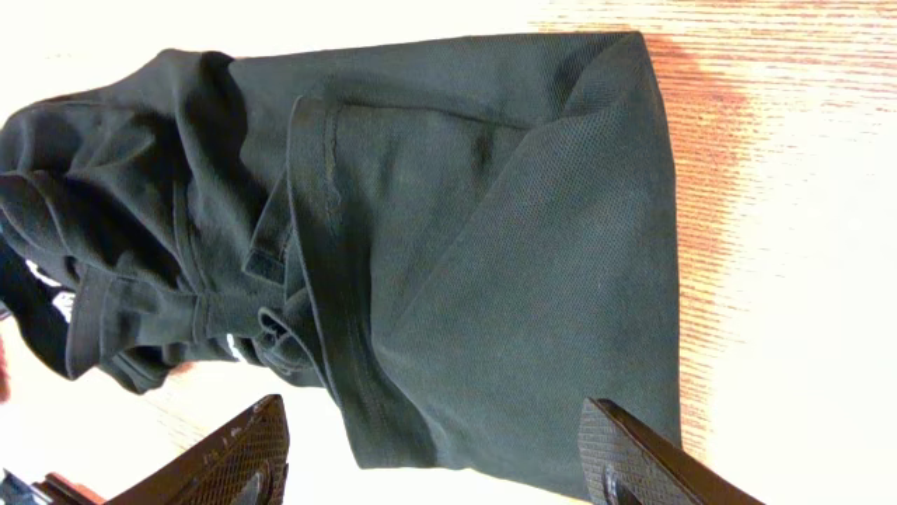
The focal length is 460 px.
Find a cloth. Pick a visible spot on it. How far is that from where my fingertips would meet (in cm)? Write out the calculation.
Where the fingertips would meet: at (443, 418), depth: about 9.5 cm
Cloth: at (372, 216), depth: about 18.0 cm
Forward = object depth - fingertip depth = 18.0 - 9.5 = 8.5 cm
Right of the fingertips: about -2.8 cm
Down from the fingertips: about -4.8 cm
Total distance = sqrt(forward^2 + right^2 + down^2) = sqrt(8.5^2 + (-2.8)^2 + (-4.8)^2) = 10.2 cm
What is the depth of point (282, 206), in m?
0.195
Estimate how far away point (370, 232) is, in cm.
18.2
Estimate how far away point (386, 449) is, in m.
0.199
